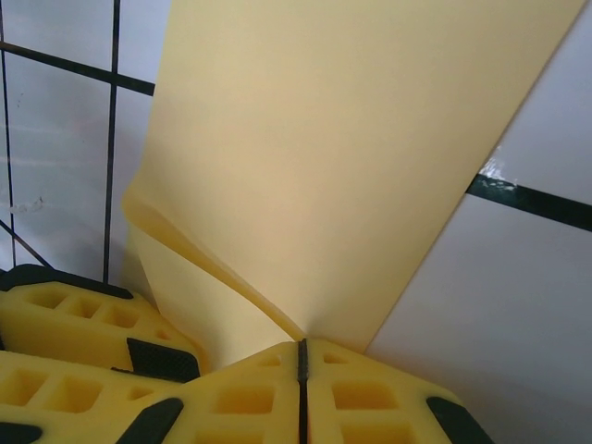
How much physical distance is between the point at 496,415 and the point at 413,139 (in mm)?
57

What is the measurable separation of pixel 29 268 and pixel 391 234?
12.3 centimetres

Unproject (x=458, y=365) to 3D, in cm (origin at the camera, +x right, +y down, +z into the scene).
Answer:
(3.3, 2.9, 7.4)

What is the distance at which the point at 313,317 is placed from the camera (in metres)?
0.094

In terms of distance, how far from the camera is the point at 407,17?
2.72 inches

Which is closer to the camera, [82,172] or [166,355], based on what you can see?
[166,355]

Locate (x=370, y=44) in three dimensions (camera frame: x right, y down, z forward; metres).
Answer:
(0.015, -0.037, 0.074)

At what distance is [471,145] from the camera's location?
6.7 cm

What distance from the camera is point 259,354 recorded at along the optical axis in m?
0.081

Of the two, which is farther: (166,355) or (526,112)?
(166,355)

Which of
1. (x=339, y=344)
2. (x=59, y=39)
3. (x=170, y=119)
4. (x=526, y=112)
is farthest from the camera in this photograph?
(x=59, y=39)

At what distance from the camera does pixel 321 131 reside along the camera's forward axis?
0.084 metres

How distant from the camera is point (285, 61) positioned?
0.283 feet

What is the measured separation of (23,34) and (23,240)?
0.348 feet

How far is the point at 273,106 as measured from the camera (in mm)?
90

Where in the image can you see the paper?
(324, 166)

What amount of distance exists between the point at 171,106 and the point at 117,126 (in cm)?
3.2

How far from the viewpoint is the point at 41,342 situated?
0.109 m
